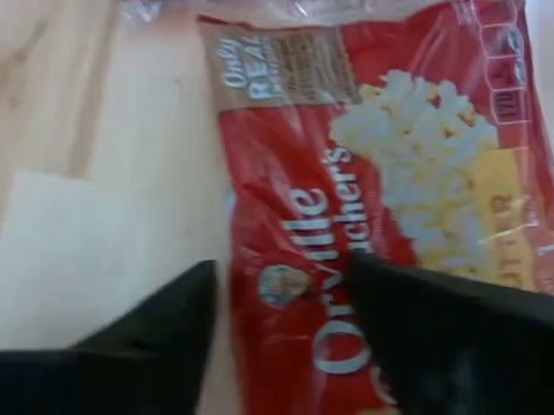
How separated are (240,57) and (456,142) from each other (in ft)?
0.25

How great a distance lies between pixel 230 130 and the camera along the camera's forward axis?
12.0cm

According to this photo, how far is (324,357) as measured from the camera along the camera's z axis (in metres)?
0.11

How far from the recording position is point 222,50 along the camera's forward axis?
12.2 centimetres

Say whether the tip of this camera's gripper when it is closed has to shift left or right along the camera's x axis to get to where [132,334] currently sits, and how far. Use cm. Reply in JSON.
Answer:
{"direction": "left", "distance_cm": 2.7}

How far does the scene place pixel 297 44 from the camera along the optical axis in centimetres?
12.6

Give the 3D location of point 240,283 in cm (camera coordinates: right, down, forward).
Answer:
(-1.1, 2.3, 11.3)

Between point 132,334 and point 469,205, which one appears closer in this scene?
point 132,334

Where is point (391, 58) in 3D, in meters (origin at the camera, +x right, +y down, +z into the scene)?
(0.038, -0.050, 0.127)

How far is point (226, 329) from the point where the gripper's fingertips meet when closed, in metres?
0.02

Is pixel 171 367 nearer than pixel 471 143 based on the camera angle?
Yes

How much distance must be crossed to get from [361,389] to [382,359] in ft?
0.07

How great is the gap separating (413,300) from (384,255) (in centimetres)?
4.2

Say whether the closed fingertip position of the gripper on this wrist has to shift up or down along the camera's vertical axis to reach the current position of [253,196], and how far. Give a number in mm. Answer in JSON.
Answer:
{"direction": "up", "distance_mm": 24}

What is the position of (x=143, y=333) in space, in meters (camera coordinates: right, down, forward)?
(-0.024, 0.023, 0.064)

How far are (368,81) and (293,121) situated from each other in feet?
0.09

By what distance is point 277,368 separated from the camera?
110 millimetres

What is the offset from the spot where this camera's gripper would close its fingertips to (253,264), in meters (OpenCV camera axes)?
(-0.008, -0.003, 0.004)

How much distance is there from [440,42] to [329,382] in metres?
0.11

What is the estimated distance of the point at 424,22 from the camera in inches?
5.09

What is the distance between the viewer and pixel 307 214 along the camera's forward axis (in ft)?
0.38

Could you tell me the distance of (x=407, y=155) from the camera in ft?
0.41

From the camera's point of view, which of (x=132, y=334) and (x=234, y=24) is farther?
(x=234, y=24)

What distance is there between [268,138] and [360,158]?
3.0cm

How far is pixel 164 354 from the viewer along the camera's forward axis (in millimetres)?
65
